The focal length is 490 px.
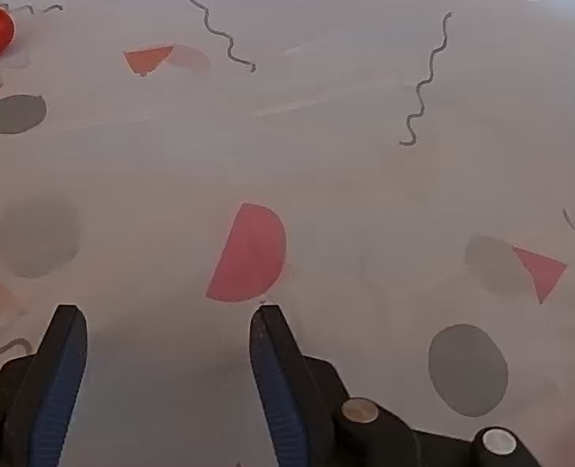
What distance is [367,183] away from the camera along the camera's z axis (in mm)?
185

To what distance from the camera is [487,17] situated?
0.754 ft

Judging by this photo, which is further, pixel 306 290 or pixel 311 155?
pixel 311 155

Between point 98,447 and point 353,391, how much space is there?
7.1 cm

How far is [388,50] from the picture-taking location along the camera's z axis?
0.228 metres

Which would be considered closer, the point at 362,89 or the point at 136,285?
the point at 136,285

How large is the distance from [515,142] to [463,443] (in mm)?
177

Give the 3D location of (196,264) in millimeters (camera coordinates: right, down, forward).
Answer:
(-28, 10, 149)

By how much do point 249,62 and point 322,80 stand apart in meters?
0.035

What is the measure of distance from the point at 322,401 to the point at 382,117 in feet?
0.495

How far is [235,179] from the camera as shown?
6.81 inches

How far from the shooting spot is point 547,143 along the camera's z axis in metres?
0.223

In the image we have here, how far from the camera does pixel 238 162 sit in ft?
0.584

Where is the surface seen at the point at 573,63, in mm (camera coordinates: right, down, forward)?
(172, -89, 234)

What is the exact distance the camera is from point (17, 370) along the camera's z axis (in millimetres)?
83

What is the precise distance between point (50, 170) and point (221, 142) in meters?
0.066

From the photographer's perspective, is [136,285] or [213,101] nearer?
[136,285]

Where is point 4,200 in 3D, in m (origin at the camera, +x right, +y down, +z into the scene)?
(-0.097, -0.010, 0.147)

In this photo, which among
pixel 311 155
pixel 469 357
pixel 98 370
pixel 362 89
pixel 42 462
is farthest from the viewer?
pixel 362 89

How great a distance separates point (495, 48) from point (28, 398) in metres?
0.256

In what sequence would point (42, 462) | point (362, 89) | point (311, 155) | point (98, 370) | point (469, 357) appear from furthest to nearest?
point (362, 89) > point (311, 155) > point (469, 357) > point (98, 370) > point (42, 462)

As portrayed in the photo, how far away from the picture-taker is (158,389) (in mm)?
123

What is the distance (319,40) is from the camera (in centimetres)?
22.5
